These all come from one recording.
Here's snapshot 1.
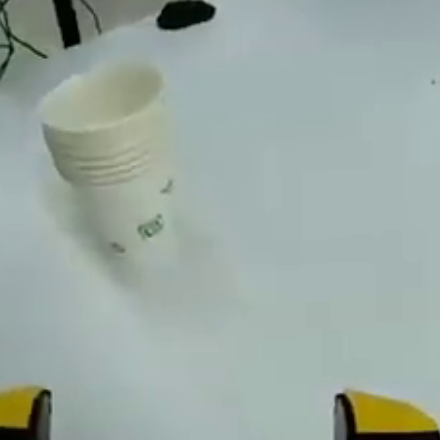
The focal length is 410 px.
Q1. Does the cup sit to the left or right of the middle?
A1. Left.

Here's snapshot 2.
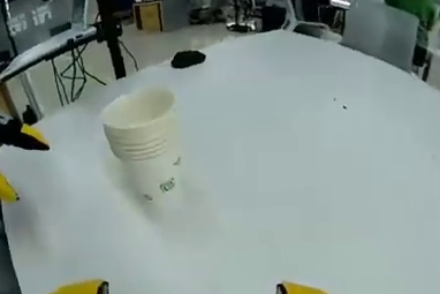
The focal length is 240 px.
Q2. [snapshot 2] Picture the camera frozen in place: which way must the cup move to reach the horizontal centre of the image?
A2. Right.

